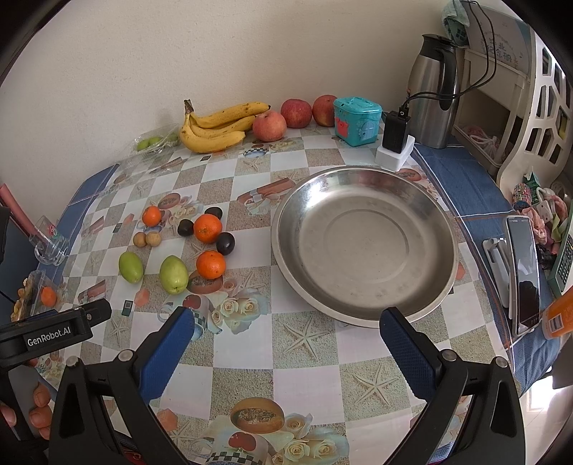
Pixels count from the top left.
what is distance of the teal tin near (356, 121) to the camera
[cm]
34.2
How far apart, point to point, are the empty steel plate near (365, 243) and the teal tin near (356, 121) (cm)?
24.1
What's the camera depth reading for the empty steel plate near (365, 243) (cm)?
26.7
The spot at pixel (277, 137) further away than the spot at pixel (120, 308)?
yes
